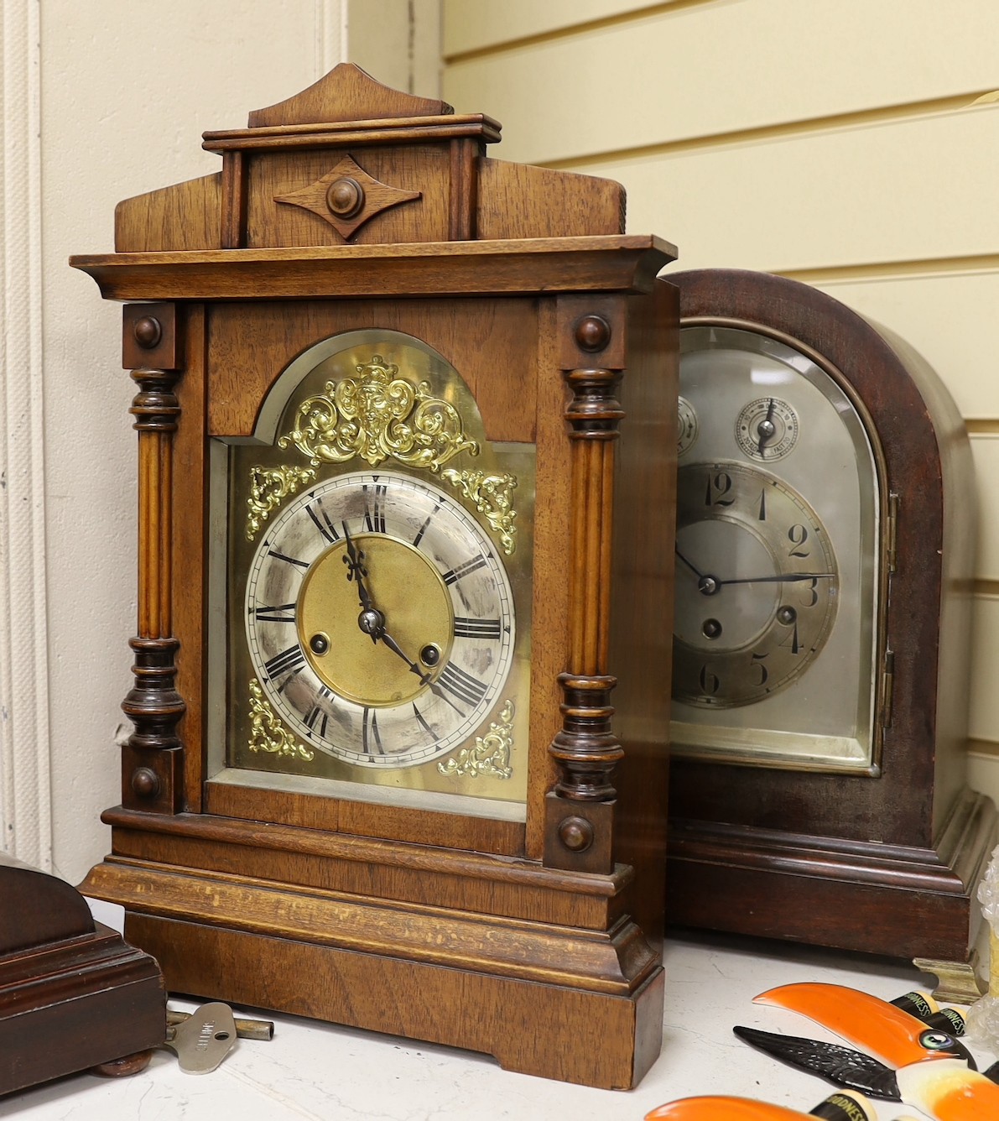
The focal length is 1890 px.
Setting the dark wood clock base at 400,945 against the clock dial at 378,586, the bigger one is the dark wood clock base.
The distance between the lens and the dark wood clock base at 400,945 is 827 mm.
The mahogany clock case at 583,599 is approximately 235 mm in width.
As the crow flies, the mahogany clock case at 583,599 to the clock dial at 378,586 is 107 mm.
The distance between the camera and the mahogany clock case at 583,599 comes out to 808 mm.
